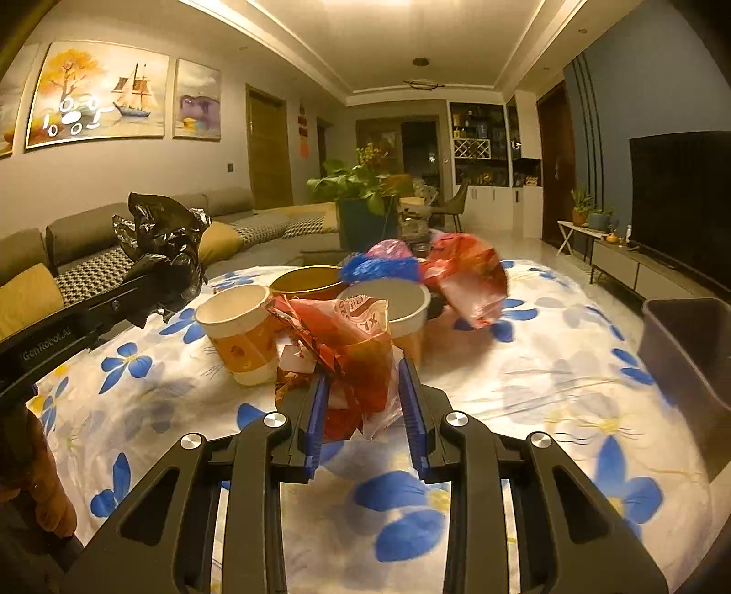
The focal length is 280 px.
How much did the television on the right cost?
Can't tell from the photo.
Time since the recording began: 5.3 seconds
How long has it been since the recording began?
5.3 seconds
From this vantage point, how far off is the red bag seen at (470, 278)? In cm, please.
27 centimetres
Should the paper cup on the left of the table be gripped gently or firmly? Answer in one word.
Gently
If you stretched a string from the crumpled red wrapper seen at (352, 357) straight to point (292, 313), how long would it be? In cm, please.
3 centimetres
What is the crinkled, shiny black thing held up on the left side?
It looks like a crumpled black plastic bag.
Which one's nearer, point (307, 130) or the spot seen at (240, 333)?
the spot seen at (240, 333)
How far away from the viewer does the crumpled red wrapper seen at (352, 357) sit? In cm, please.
11 centimetres
